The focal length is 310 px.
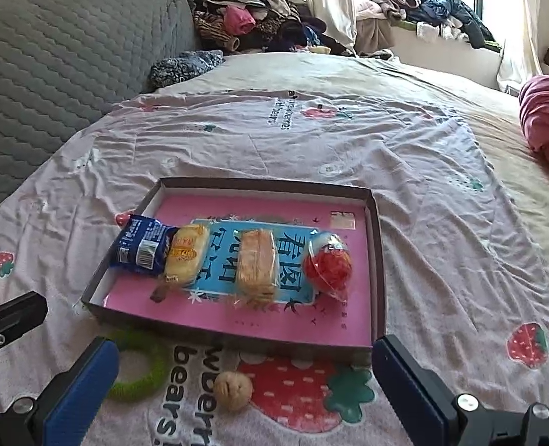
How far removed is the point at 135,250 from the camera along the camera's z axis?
0.322 metres

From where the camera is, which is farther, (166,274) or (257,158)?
(257,158)

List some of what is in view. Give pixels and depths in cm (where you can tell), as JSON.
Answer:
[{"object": "blue snack packet", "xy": [143, 244], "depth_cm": 32.8}, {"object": "green fuzzy ring", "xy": [136, 371]}, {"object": "small tan ball", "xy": [233, 392], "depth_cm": 21.2}, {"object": "yellow cake packet", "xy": [187, 257], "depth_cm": 31.5}, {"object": "orange wafer packet", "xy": [256, 264], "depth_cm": 30.1}]

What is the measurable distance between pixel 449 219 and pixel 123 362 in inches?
17.20

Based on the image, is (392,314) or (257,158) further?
(257,158)

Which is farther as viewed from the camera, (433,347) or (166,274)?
(166,274)

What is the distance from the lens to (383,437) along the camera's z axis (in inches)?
7.41

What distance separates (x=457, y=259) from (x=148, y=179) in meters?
0.476

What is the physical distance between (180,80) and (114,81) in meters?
0.263

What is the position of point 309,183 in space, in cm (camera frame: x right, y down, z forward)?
(4.7, -5.3, 40.6)

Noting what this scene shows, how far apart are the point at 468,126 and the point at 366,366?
0.704m

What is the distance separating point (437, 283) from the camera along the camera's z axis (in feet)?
0.993

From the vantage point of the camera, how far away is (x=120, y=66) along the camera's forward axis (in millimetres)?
909

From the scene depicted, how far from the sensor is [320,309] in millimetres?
289

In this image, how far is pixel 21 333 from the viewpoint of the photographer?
10.2 cm

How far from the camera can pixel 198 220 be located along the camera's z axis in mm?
400

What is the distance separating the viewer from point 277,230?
14.86 inches

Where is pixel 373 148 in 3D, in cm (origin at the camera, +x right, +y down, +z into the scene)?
(17.4, -13.2, 50.5)
